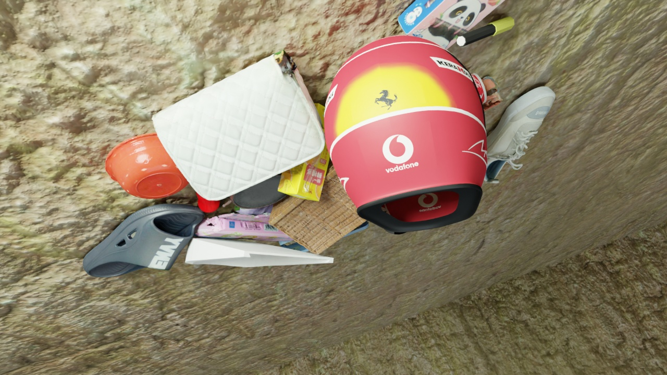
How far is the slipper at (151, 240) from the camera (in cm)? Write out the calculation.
Edge pixels: (83, 267), (204, 215)
Real size parallel to the image plane ≈ 23.1 cm
Apparent size = sqrt((204 - 83)^2 + (267 - 215)^2) = 132 px
Focal length ≈ 480 px
Distance from the camera = focal length * real size / apparent size = 480 * 23.1 / 132 = 84.0 cm
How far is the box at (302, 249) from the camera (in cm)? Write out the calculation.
Edge pixels: (279, 245), (368, 225)
Real size parallel to the image plane ≈ 20.8 cm
Apparent size = sqrt((368 - 279)^2 + (245 - 225)^2) = 91 px
Distance from the camera = focal length * real size / apparent size = 480 * 20.8 / 91 = 109.7 cm
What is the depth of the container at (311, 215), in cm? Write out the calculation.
Edge pixels: (270, 224), (337, 178)
Real size parallel to the image plane ≈ 13.8 cm
Apparent size = sqrt((337 - 270)^2 + (224 - 178)^2) = 81 px
Distance from the camera = focal length * real size / apparent size = 480 * 13.8 / 81 = 81.8 cm
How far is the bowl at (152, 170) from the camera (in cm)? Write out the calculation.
Edge pixels: (124, 141), (162, 198)
Real size parallel to the image plane ≈ 9.8 cm
Apparent size = sqrt((162 - 124)^2 + (198 - 141)^2) = 69 px
Distance from the camera = focal length * real size / apparent size = 480 * 9.8 / 69 = 68.2 cm
